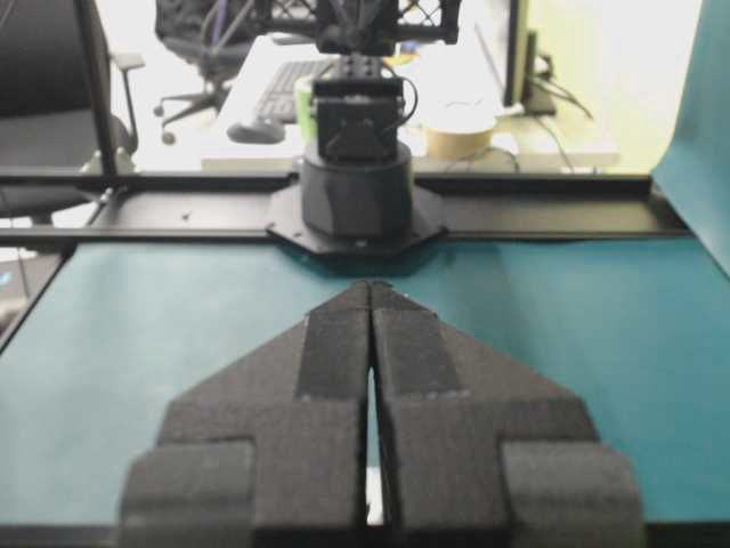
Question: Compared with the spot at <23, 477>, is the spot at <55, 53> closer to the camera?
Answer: No

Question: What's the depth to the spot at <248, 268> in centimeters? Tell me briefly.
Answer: Close to 62.6 cm.

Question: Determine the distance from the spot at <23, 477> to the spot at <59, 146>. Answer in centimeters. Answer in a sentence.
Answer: I get 138.5 cm.

